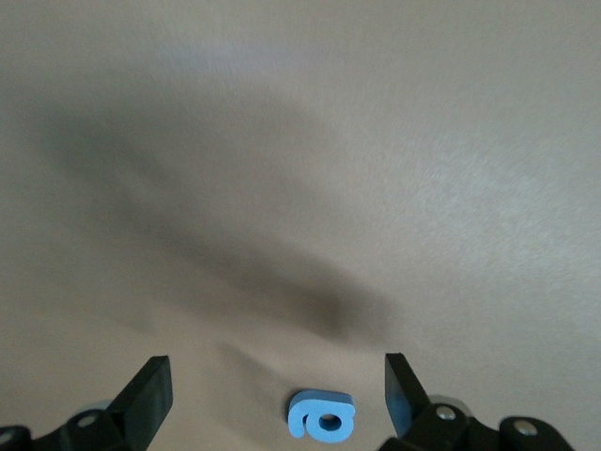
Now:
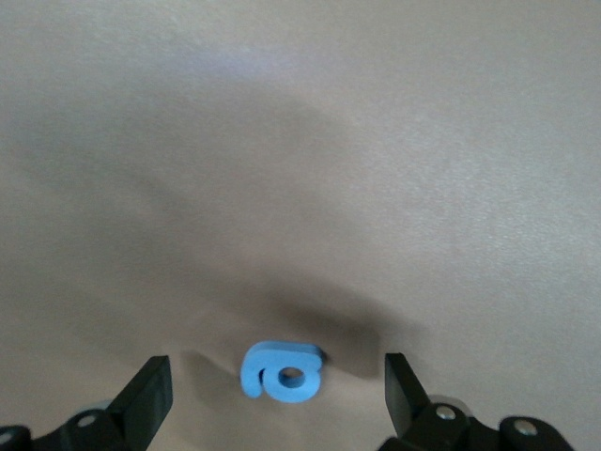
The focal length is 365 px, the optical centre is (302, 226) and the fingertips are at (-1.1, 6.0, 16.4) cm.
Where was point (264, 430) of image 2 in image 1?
out of view
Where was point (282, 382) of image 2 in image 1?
[322, 426]
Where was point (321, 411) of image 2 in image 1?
[352, 447]
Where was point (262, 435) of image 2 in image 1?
out of view
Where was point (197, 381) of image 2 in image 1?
[252, 426]
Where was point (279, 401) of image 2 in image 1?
[319, 441]
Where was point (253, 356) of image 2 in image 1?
[298, 404]
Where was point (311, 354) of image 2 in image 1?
[346, 403]
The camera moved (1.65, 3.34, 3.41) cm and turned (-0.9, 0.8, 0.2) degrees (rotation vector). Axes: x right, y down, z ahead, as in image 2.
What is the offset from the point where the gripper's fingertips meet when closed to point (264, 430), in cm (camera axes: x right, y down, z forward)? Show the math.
In image 1: out of view, so can't triangulate
Depth by eye ≈ 16.4 cm
Right of the camera = (x − centre x) × depth ÷ focal length = (264 − 302) × 16.4 ÷ 365 = -1.7 cm
Down from the camera = (y − centre y) × depth ÷ focal length = (430 − 226) × 16.4 ÷ 365 = 9.2 cm
Offset = (right, down, depth) − fingertips = (-1.7, 9.2, 16.4) − (-1.1, 6.0, 16.4) = (-0.6, 3.2, 0.0) cm
If I closed now, would that point be between the fingertips? no
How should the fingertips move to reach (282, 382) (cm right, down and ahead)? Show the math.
In image 1: (322, 426)
Lens distortion: small
With the camera's turn undone = (322, 426) rotated by (0.9, -0.8, -0.2) degrees = (317, 418)
Shift in y = 418 − 382 = 36 px
Pixels from centre = 418 − 226 = 192 px
Depth = (focal length × move down − pixels from centre × move ahead) ÷ shift = (365 × 3.34 − 192 × 3.41) ÷ 36 = (1219.1 − 654.72) ÷ 36 = 564.38 ÷ 36 = 15.7 cm
Right of the camera = (x − centre x) × depth ÷ focal length = (282 − 302) × 15.7 ÷ 365 = -0.9 cm
Down from the camera = (y − centre y) × depth ÷ focal length = (382 − 226) × 15.7 ÷ 365 = 6.7 cm
Offset = (right, down, depth) − fingertips = (-0.9, 6.7, 15.7) − (-1.1, 6.0, 16.4) = (0.2, 0.7, -0.7) cm
If I closed now, would that point be between the fingertips? yes
